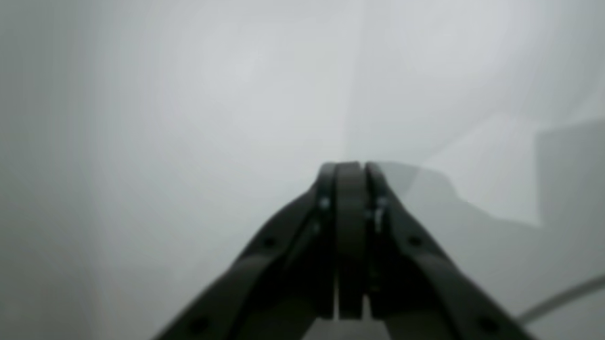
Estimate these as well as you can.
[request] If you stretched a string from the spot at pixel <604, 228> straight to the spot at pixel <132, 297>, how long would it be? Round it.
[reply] 8 inches
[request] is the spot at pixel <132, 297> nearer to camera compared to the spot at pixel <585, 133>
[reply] no
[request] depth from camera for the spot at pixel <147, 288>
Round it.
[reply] 7 inches
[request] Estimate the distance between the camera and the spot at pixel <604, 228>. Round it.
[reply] 4 inches
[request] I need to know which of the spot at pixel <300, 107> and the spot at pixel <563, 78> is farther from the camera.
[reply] the spot at pixel <300, 107>
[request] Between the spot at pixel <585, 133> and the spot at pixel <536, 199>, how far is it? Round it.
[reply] 1 inch
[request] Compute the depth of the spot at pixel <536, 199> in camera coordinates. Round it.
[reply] 4 inches
